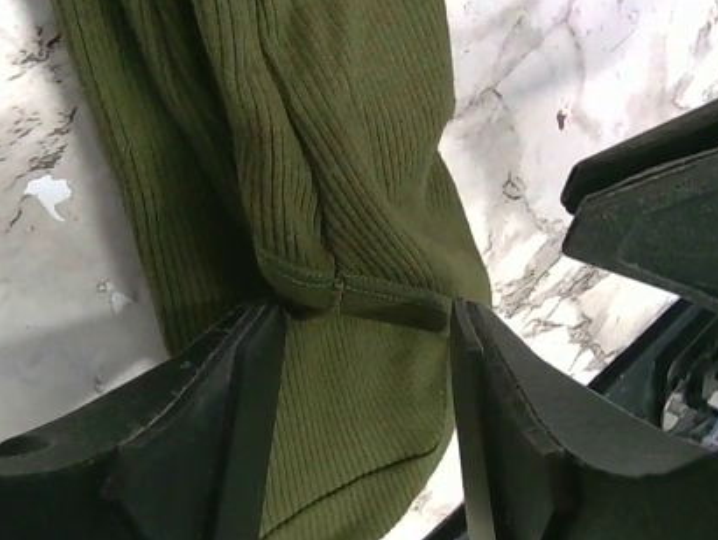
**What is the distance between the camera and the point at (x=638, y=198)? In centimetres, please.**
Maybe 14.5 centimetres.

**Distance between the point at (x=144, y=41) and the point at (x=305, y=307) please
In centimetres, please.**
approx 6.4 centimetres

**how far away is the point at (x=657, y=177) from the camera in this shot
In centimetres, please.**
I'd say 14.6 centimetres.

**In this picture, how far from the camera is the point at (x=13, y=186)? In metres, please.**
About 0.125 metres.

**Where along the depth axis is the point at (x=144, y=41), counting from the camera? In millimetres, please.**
It's 120 millimetres away.

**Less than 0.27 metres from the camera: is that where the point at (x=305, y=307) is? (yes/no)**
Yes

